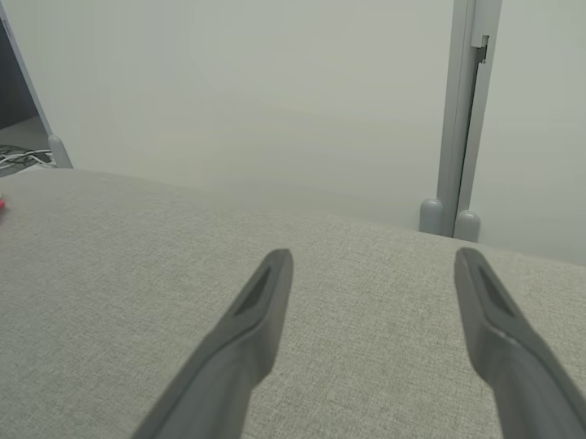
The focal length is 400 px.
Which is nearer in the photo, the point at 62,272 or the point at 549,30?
the point at 62,272

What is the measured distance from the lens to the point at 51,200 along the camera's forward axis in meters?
0.491

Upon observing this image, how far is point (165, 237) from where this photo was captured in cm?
38.8

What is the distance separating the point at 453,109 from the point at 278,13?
31.4 cm

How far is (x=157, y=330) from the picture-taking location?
0.278m

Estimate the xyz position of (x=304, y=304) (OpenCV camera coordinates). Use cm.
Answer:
(0.8, 6.0, 28.3)

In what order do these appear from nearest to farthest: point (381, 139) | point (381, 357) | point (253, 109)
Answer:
point (381, 357), point (381, 139), point (253, 109)

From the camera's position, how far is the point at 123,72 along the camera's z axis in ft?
2.917

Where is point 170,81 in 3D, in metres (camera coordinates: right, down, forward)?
(-0.235, -0.269, 0.834)

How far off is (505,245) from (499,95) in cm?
24.7

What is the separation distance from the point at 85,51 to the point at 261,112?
0.424m

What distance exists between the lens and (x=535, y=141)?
0.514 meters

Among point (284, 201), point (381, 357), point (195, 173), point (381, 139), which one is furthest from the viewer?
point (195, 173)

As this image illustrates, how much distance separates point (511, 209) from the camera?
0.580 m

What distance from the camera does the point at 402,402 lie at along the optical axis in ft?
0.676

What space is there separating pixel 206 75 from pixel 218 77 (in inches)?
1.02

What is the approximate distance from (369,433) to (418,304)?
10.4 cm

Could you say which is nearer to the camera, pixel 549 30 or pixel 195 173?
pixel 549 30

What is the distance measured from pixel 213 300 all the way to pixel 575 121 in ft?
1.636

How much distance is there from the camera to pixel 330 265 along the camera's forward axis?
0.326 metres

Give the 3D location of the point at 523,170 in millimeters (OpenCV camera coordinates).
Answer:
(337, -74, 542)

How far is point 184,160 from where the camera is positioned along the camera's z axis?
93.2 centimetres

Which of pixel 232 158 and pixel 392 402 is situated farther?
pixel 232 158
